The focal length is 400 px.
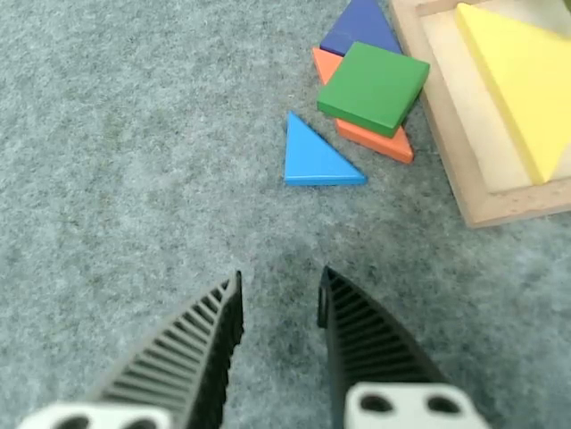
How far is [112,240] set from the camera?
0.536 feet

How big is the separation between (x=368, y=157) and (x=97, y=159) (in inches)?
4.58

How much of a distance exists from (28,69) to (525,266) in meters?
0.237

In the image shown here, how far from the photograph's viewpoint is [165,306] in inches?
5.96

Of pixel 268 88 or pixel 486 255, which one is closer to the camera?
pixel 486 255

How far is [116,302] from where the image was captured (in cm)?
15.4

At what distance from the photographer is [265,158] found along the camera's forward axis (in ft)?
0.560

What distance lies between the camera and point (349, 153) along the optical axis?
0.168 m

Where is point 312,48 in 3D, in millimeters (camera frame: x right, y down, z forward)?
(16, -72, 183)

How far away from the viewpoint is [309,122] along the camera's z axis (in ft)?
0.579

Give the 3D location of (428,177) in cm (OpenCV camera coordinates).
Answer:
(5.9, -1.2, 15.8)

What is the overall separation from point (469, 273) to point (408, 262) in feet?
0.069

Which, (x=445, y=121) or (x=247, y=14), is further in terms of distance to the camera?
(x=247, y=14)

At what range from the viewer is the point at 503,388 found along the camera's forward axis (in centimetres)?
13.2

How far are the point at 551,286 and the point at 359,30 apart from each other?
0.423 ft

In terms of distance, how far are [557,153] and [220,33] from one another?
14.6 centimetres

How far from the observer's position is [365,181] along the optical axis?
157 mm

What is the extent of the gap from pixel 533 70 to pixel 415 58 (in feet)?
0.146

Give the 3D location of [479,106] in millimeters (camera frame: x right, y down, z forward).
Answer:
(79, -40, 158)

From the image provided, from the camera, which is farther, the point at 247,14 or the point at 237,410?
the point at 247,14

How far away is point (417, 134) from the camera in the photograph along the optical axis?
0.537 ft
